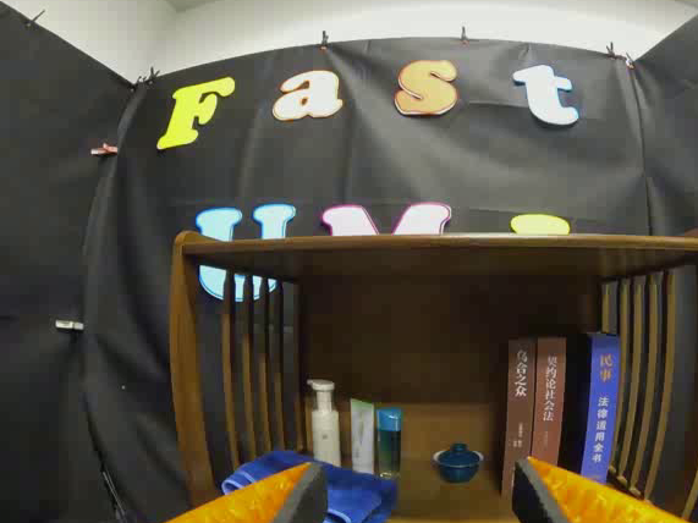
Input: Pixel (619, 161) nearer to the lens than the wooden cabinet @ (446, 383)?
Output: No.
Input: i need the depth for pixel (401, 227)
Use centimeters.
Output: ~112.7 centimeters.
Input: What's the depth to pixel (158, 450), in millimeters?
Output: ~1152 millimeters.
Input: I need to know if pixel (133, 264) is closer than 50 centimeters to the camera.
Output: No.
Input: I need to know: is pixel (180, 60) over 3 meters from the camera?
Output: No.
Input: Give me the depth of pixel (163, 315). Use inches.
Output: ~47.3 inches.
